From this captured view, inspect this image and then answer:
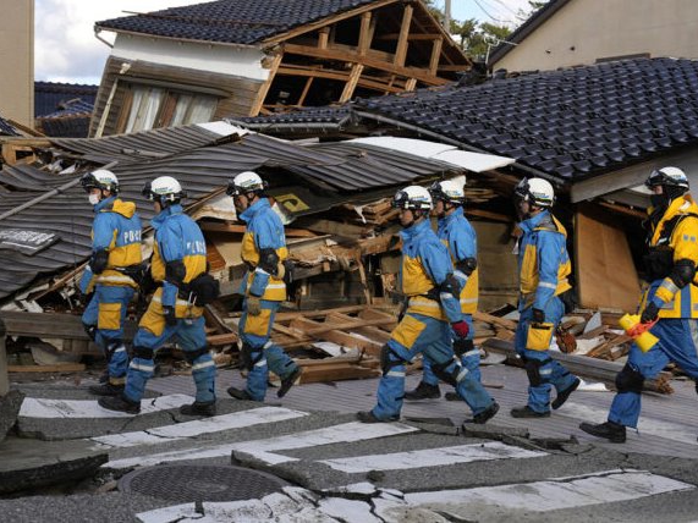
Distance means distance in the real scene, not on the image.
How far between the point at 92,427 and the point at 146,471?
2054 millimetres

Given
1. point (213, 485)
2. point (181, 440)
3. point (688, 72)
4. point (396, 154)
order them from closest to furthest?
point (213, 485) → point (181, 440) → point (396, 154) → point (688, 72)

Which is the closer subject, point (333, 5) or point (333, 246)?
point (333, 246)

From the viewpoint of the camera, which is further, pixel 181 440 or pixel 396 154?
pixel 396 154

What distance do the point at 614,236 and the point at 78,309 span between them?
24.6ft

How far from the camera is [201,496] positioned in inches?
234

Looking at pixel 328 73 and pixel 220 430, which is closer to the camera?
pixel 220 430

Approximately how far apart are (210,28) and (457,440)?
62.4 feet

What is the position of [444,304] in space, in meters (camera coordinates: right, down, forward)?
(0.75, 0.34, 8.43)

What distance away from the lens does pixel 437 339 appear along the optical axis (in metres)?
8.65

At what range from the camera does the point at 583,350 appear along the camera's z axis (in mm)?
12330

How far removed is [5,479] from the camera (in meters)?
5.77

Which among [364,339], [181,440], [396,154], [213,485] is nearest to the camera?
[213,485]

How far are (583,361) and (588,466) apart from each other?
3.88 metres

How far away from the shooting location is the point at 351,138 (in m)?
18.6

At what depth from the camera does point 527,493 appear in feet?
21.6

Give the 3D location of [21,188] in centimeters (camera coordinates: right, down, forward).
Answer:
(-450, -100, 1453)

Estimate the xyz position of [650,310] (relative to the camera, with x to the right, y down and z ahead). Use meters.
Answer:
(2.30, 0.38, 8.16)

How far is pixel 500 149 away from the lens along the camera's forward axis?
14.9 m

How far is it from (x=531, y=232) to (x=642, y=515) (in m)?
3.43

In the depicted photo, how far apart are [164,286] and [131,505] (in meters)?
3.37

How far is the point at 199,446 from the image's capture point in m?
7.71

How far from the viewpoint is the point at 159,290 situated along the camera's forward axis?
29.0ft
